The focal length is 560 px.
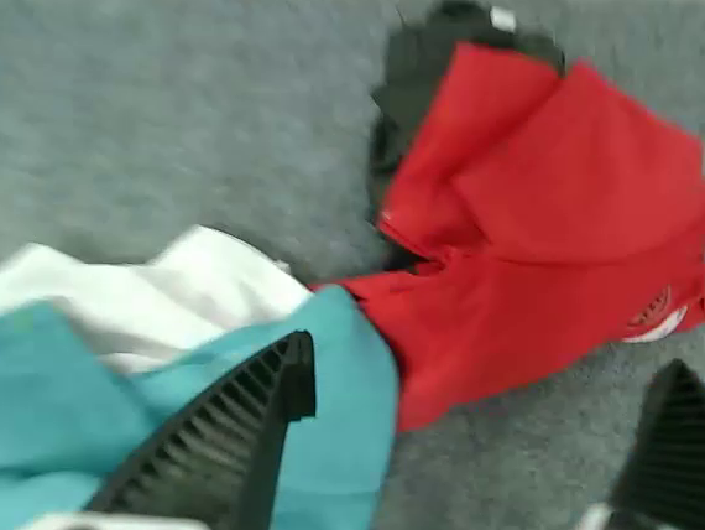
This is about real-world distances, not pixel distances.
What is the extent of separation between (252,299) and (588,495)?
0.621 feet

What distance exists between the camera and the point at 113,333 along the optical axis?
0.267m

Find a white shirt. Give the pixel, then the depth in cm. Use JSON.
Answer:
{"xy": [166, 292], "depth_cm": 27.9}

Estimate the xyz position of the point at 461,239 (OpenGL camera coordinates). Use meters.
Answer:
(0.051, 0.012, -0.259)

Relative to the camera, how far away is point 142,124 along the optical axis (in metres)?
0.324

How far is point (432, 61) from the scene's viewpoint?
292 millimetres

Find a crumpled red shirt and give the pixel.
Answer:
[548, 230]

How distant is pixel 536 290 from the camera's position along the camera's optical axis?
0.234 m

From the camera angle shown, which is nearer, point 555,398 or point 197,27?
point 555,398

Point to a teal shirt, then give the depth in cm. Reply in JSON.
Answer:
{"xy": [55, 441], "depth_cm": 23.9}

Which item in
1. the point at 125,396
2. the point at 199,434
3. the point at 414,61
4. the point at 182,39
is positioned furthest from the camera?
the point at 182,39

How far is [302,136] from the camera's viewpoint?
12.71 inches

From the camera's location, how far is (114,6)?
34.7 centimetres

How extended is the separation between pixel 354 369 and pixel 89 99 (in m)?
0.229

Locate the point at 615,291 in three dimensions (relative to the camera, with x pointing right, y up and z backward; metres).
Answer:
(0.110, -0.011, -0.235)

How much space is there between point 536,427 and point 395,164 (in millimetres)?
150

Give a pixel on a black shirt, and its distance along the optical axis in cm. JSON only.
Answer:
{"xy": [431, 61], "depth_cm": 29.2}

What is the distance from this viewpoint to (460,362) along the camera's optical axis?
0.242m

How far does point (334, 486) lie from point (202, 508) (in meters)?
0.165

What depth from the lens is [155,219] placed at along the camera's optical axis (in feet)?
1.009
